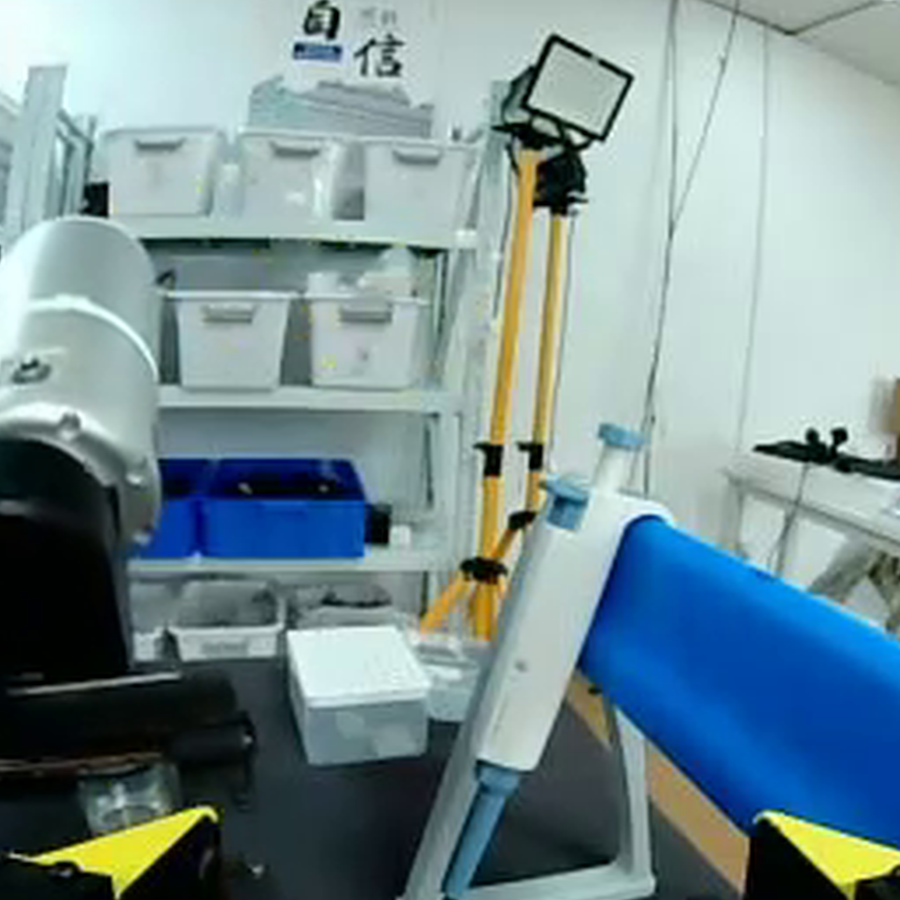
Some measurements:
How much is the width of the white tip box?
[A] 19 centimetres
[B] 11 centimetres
B
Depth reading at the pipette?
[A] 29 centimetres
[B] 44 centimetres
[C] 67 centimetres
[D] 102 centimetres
A
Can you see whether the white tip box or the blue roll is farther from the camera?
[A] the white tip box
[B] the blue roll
A
